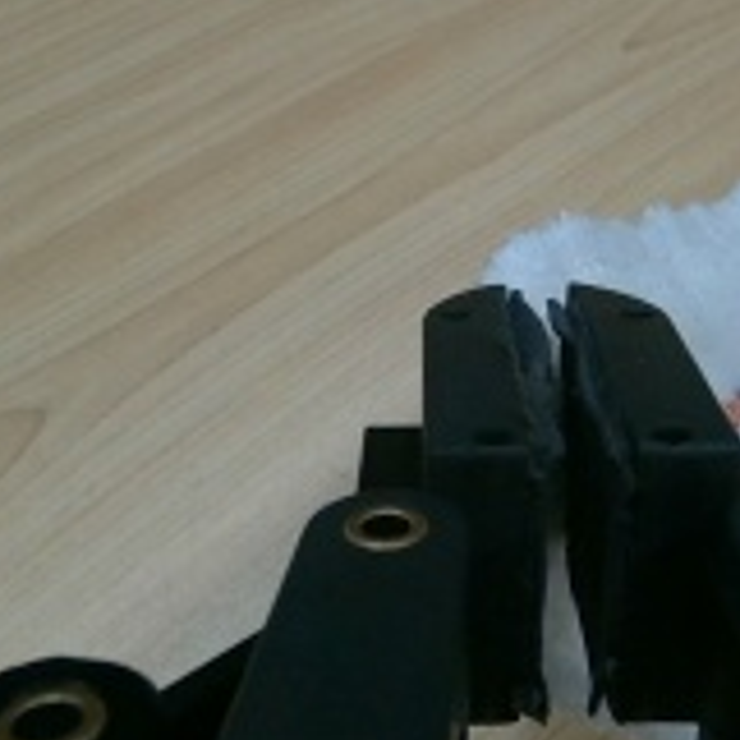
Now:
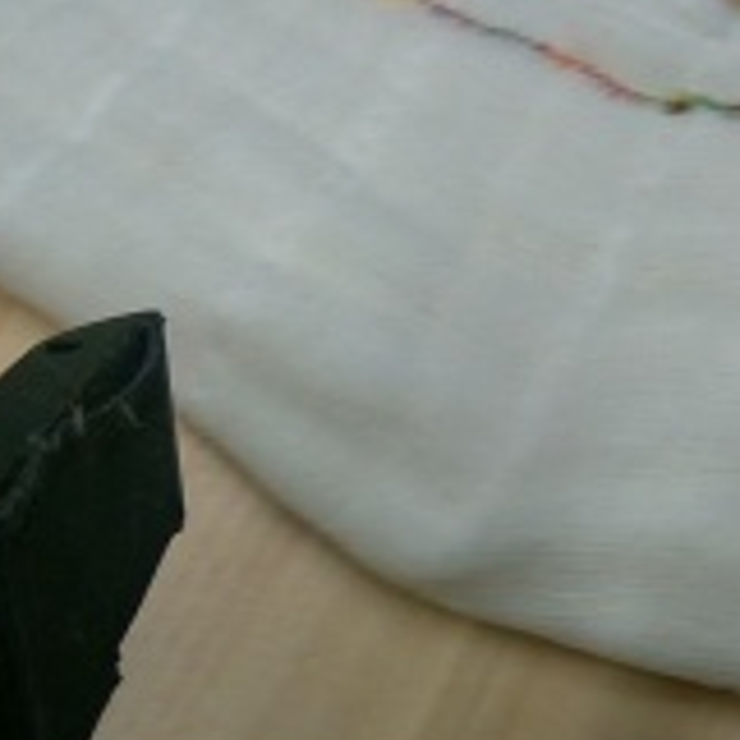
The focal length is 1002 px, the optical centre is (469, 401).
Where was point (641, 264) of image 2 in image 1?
out of view
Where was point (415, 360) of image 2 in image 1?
out of view
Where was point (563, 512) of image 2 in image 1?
out of view
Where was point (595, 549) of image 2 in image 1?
out of view
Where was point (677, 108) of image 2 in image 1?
out of view
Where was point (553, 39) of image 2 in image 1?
out of view
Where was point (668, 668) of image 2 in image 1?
out of view
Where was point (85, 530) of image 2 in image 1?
on the gripper
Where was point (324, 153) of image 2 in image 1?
out of view
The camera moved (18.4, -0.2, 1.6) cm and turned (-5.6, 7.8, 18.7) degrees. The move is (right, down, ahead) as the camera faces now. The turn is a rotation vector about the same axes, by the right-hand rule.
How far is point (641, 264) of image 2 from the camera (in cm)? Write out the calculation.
In image 1: out of view, so can't triangulate
Depth by eye ≈ 17.8 cm
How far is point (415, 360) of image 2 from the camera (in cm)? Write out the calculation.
In image 1: out of view, so can't triangulate
Depth by eye ≈ 17.0 cm
